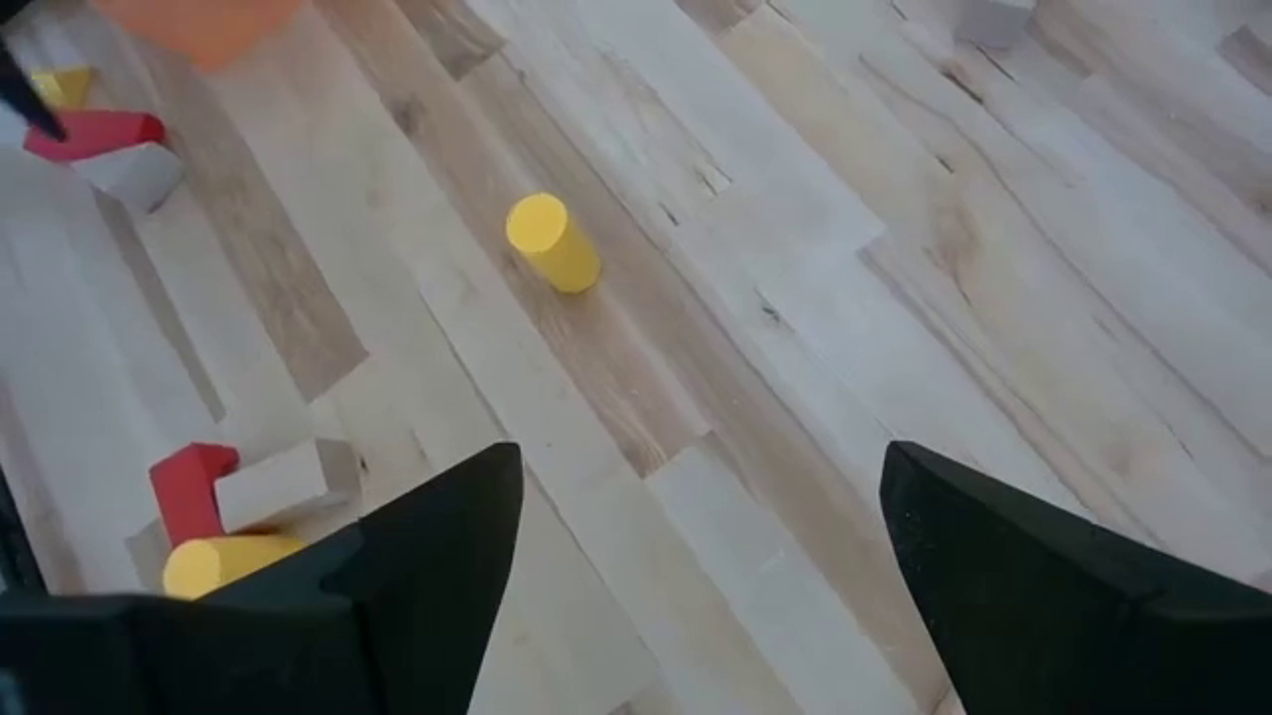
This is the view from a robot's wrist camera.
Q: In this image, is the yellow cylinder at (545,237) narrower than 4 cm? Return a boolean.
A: true
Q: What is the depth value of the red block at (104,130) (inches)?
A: 15.6
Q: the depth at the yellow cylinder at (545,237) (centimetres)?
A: 29.1
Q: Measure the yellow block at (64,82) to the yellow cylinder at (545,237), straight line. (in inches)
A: 16.6
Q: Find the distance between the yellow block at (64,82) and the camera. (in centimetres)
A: 45.0
